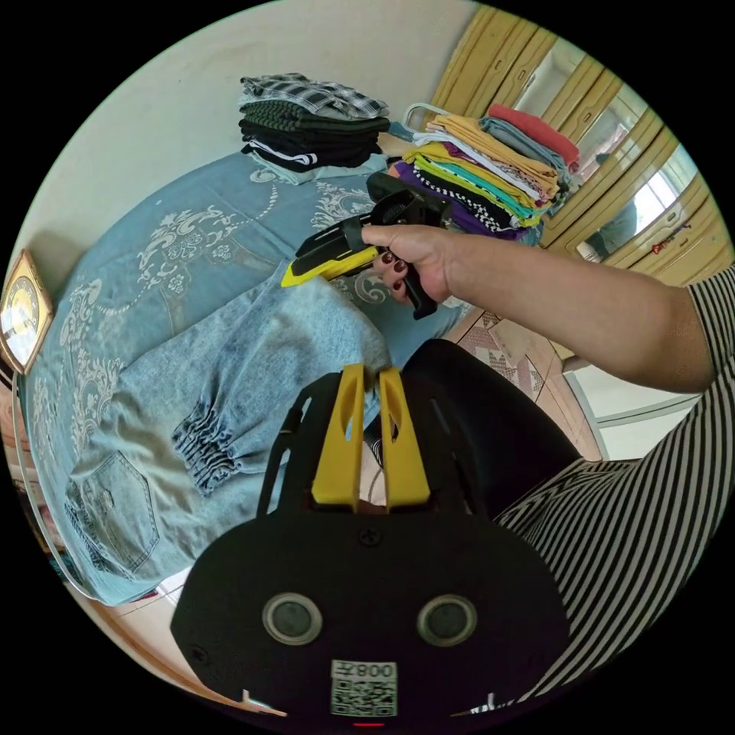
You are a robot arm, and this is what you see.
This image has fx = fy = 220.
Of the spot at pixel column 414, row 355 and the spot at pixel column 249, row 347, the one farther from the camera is the spot at pixel column 414, row 355.
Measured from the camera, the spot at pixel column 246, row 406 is 0.299 m away.
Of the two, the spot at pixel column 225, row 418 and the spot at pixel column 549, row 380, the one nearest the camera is the spot at pixel column 225, row 418.
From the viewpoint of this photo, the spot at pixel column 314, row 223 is 0.475 m away.
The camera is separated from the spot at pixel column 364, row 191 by 0.551 m.
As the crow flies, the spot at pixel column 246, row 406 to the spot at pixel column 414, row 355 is 0.338 m.
